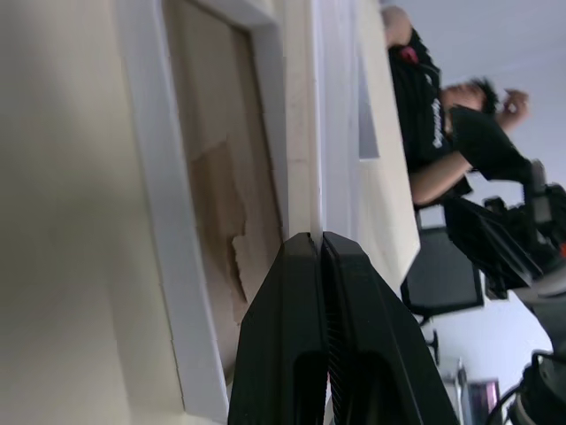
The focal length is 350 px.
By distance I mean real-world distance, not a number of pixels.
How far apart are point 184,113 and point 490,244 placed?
18.9cm

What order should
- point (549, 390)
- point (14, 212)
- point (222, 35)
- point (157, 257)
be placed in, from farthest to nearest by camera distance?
point (549, 390), point (222, 35), point (157, 257), point (14, 212)

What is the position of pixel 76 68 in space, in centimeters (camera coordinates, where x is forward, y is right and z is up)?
(10.9, -6.6, 4.6)

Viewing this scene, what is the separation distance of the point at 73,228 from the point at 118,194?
0.063ft

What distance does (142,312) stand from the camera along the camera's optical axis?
0.402 ft

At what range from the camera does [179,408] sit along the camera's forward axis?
132mm

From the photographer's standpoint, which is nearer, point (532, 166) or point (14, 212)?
point (14, 212)

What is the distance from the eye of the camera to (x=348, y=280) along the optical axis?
70mm

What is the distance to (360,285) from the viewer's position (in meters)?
0.069

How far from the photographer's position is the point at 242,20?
193 millimetres

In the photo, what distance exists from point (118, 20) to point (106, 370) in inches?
4.70

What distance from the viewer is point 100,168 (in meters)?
0.113

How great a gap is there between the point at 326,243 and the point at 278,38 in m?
0.179

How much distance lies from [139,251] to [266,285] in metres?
0.070

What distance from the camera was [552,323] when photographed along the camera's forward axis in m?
0.243

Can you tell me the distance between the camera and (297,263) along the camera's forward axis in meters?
0.074

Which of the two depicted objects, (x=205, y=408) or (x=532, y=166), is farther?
(x=532, y=166)

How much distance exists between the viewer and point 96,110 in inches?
4.49

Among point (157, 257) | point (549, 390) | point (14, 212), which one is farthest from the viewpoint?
point (549, 390)

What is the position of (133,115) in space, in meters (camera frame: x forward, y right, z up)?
(0.126, -0.054, 0.036)

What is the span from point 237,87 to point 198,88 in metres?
0.034

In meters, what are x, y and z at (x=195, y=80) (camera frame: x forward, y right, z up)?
(0.156, -0.040, 0.060)

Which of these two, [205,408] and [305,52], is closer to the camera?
[305,52]
